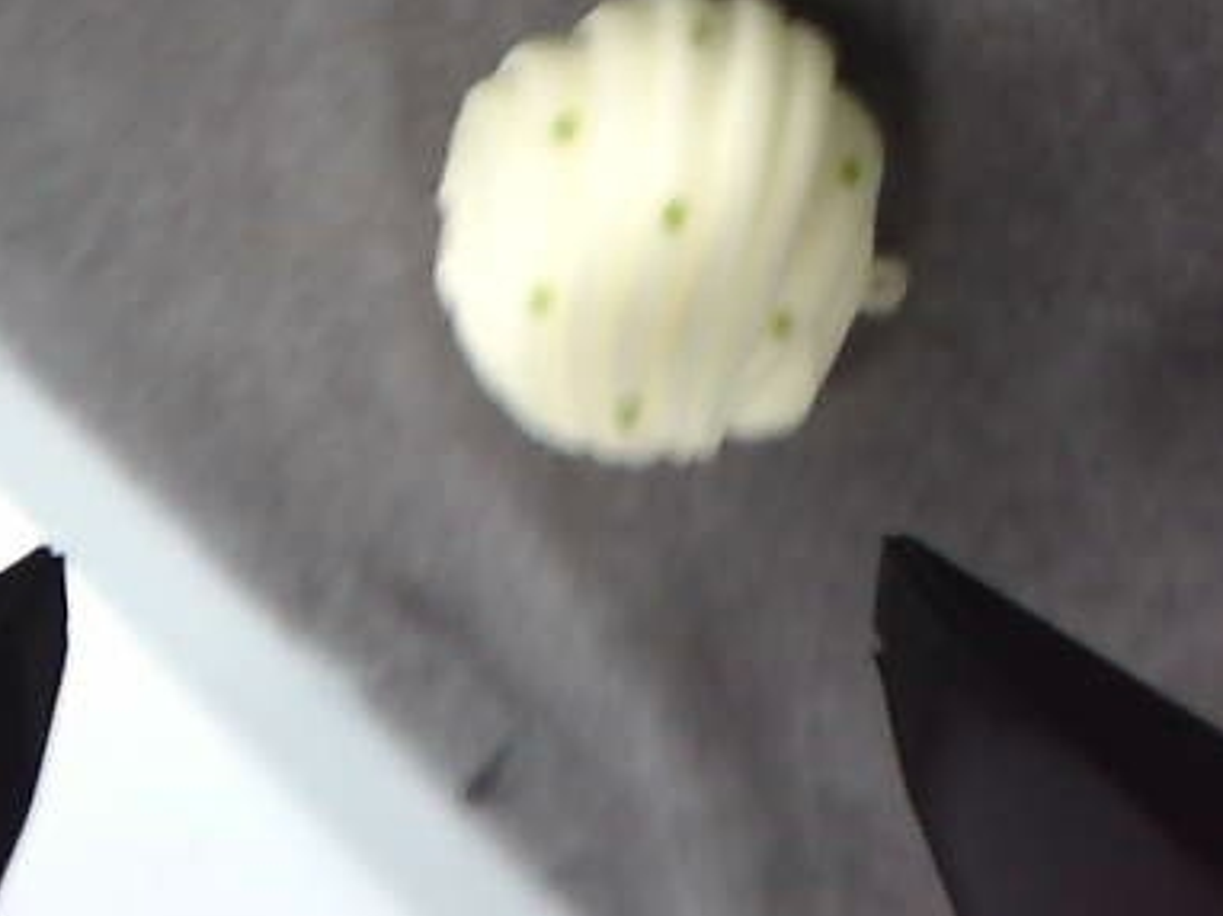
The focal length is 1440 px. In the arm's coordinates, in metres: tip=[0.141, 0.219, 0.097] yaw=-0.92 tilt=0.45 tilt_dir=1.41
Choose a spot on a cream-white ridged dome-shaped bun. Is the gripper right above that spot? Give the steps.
Cream-white ridged dome-shaped bun: at (661, 171)
Where the gripper would land: (622, 465)
Gap right in the image ≈ 0.005 m
Gap up in the image ≈ 0.036 m
Image right, in the arm's axes = (cos(yaw), sin(yaw)) = (cos(-0.92), sin(-0.92)) = (0.606, -0.796)
Image up, in the arm's axes = (-sin(yaw), cos(yaw)) = (0.796, 0.606)
Move = gap right × image right + gap up × image up = 0.005 × (0.606, -0.796) + 0.036 × (0.796, 0.606) = (0.032, 0.018) m
Goal = tip + move = (0.141, 0.219) + (0.032, 0.018) = (0.173, 0.237) m
Length of the move = √(0.032² + 0.018²) = 0.037 m
Lined up (within 0.02 m)? 0.037 ≥ 0.02, so no
